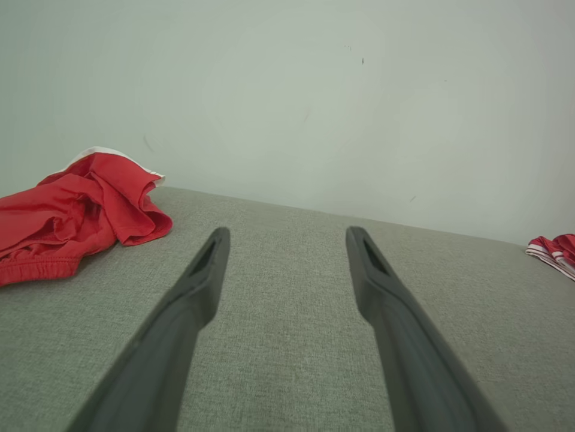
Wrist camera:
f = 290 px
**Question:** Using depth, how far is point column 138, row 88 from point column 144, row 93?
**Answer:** 1.4 centimeters

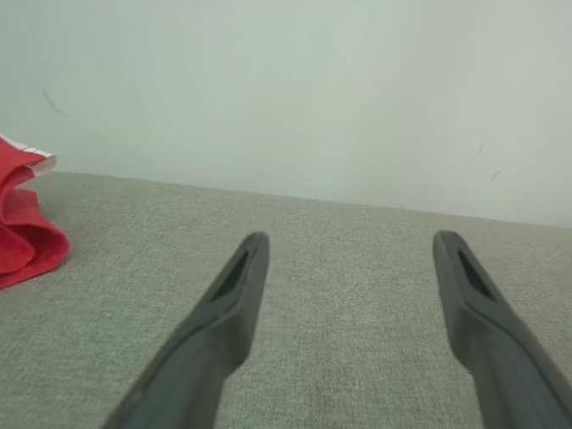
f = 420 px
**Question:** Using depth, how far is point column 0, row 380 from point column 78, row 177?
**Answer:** 25.3 centimeters

